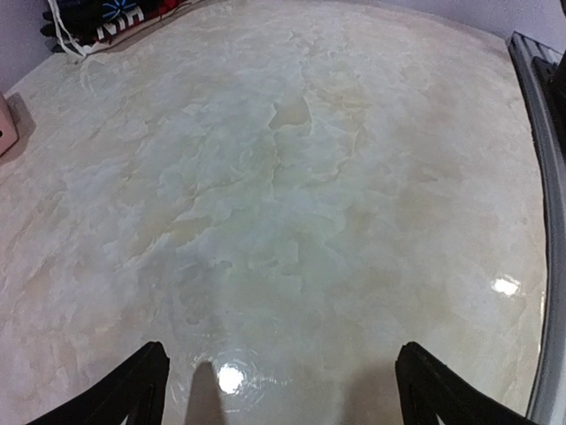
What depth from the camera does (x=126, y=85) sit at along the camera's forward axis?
26.3cm

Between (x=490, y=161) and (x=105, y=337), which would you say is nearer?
(x=105, y=337)

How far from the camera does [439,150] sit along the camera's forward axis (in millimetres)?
181

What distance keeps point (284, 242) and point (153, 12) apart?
1.336 ft

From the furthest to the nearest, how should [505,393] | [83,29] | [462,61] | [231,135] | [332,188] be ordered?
[83,29]
[462,61]
[231,135]
[332,188]
[505,393]

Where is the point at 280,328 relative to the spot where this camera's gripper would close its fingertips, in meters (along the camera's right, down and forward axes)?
(0.000, 0.000, 0.033)

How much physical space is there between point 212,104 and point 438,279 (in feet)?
0.650

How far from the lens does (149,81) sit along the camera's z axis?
0.859 ft

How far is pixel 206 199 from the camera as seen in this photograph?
0.169m

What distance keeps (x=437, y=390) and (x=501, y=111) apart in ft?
0.807

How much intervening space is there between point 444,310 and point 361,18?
35.5 cm

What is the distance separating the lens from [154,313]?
131 mm

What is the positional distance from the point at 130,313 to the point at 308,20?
358 mm

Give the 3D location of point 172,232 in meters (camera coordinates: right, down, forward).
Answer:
(-0.059, 0.013, 0.158)

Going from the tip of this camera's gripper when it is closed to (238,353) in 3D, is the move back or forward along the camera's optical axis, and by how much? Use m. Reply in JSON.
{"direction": "forward", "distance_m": 0.027}

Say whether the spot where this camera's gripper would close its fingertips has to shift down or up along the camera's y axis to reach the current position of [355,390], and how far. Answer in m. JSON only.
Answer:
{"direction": "down", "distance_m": 0.023}

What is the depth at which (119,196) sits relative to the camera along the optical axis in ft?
0.579

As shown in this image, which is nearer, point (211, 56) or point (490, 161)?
point (490, 161)

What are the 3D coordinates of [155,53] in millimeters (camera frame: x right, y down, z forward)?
(-148, -182, 302)

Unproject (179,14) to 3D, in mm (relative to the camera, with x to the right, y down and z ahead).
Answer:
(-157, -301, 385)

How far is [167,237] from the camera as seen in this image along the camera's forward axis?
15.6cm

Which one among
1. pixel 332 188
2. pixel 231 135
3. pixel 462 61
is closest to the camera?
pixel 332 188

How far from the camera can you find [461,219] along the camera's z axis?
14.9 cm

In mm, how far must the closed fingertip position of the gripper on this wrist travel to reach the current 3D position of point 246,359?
32

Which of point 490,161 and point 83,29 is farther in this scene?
point 83,29

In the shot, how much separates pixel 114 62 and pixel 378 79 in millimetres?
308

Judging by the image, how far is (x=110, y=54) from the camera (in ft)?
1.074
